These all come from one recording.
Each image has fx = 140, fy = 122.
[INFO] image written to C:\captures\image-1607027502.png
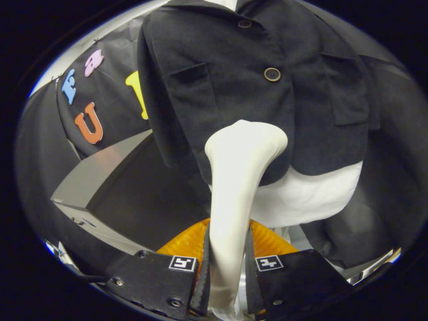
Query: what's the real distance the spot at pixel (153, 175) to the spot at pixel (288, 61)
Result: 0.400 m
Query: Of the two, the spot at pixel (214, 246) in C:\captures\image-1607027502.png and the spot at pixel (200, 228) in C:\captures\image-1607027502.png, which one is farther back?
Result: the spot at pixel (200, 228) in C:\captures\image-1607027502.png
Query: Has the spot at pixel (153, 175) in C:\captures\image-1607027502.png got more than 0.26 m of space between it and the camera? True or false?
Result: true
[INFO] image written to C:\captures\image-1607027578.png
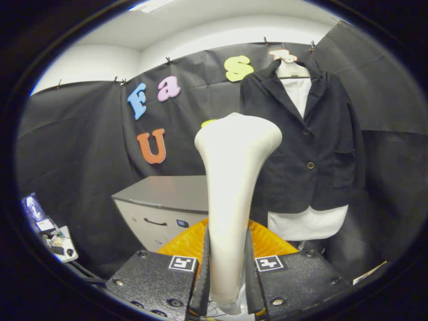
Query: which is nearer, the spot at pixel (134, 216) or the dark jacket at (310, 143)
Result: the dark jacket at (310, 143)
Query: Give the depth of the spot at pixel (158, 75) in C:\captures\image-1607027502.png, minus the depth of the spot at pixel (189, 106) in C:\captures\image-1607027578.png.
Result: -0.725 m
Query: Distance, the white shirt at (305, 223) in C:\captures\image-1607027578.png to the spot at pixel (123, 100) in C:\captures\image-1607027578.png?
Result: 1.668 m
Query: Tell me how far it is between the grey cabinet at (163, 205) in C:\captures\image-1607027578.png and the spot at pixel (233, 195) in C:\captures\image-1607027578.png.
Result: 0.386 m
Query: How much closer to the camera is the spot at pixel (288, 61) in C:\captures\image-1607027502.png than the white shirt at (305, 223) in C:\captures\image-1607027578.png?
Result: 0.281 m
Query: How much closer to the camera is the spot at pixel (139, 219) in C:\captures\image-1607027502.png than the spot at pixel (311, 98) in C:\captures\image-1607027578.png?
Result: 0.115 m
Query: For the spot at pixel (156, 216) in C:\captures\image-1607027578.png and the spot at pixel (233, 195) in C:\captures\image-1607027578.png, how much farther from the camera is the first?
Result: 0.341 m
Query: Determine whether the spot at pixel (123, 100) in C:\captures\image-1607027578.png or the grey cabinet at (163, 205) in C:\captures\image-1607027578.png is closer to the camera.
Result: the grey cabinet at (163, 205) in C:\captures\image-1607027578.png
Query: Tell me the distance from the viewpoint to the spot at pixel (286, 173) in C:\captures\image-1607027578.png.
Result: 0.450 m
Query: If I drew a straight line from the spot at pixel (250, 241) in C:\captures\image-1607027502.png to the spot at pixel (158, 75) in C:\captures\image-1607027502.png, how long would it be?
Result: 0.331 m
